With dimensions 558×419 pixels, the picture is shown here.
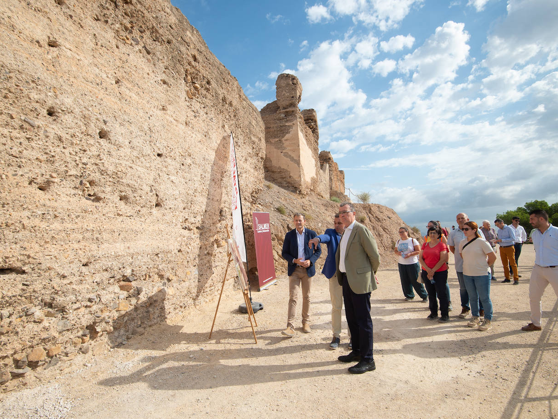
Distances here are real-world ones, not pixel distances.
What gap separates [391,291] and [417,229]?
490 inches

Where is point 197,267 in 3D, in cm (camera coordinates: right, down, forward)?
(-154, 109, 559)

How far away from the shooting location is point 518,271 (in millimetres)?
9435

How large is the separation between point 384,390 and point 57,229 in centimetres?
382

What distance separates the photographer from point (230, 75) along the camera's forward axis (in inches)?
291

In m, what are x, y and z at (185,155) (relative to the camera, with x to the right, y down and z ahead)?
(-1.71, -0.99, 5.42)

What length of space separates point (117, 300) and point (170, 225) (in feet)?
4.68

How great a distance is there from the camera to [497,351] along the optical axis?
11.8ft

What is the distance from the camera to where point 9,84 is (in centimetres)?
303

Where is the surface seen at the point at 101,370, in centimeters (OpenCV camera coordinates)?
(-196, 178, 329)

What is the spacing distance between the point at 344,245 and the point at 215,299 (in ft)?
12.1

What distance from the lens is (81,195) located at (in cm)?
356

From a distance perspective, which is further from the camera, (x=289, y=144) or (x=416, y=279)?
(x=289, y=144)

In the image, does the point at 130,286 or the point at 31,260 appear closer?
the point at 31,260

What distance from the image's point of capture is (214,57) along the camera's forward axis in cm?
682

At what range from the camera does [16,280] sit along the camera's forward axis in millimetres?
2889

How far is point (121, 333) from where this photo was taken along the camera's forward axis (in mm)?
3891

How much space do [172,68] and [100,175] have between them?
8.71ft

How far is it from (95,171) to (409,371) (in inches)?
176

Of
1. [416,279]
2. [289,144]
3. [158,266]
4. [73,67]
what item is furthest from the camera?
[289,144]

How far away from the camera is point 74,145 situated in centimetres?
355

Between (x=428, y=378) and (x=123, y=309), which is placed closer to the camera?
(x=428, y=378)

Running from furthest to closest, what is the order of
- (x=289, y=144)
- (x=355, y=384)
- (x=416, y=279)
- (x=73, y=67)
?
1. (x=289, y=144)
2. (x=416, y=279)
3. (x=73, y=67)
4. (x=355, y=384)
